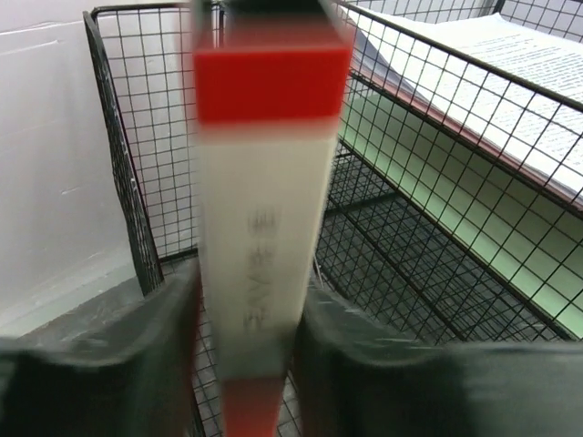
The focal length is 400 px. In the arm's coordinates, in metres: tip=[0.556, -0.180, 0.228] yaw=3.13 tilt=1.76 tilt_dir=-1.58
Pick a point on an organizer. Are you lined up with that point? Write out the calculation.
Organizer: pixel (466, 222)
Where the gripper would land, going straight down: (244, 269)
Gap right in the image ≈ 0.137 m
Gap up in the image ≈ 0.081 m
Image right, in the arm's axes = (cos(yaw), sin(yaw)) = (cos(3.13), sin(3.13)) = (-1.000, 0.012)
Image up, in the arm's axes = (-sin(yaw), cos(yaw)) = (-0.012, -1.000)
Move = gap right × image right + gap up × image up = 0.137 × (-1.000, 0.012) + 0.081 × (-0.012, -1.000) = (-0.138, -0.079) m
Target = tip + move = (0.556, -0.180) + (-0.138, -0.079) = (0.418, -0.259) m
Distance to move = √((-0.138)² + (-0.079)²) = 0.159 m
Lined up (within 0.02 m)? 0.159 ≥ 0.02, so no
